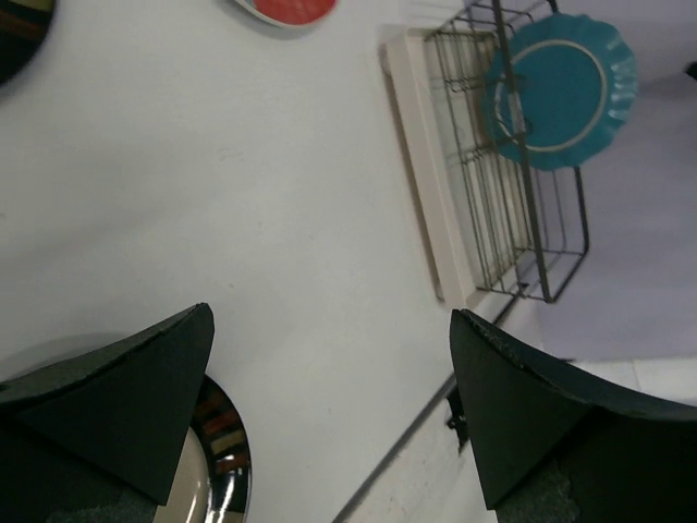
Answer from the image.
Straight-line distance, the surface at (334, 479) to the surface at (168, 289): 27.8 centimetres.
Straight-line distance, the surface at (576, 471) to the surface at (608, 16): 79.5 centimetres.
Straight-line distance, the surface at (240, 28) to the surface at (235, 33): 0.7 centimetres.
The surface at (139, 290) appears at a camera distance of 31.1 centimetres.
Depth comparison of the surface at (576, 471) and the surface at (334, 479): the farther is the surface at (334, 479).
For the surface at (235, 33) versus the surface at (608, 16), the deeper object is the surface at (608, 16).
In this image, the depth of the surface at (168, 289) is roughly 32.7 centimetres.
The surface at (240, 28) is at a depth of 38.2 centimetres.
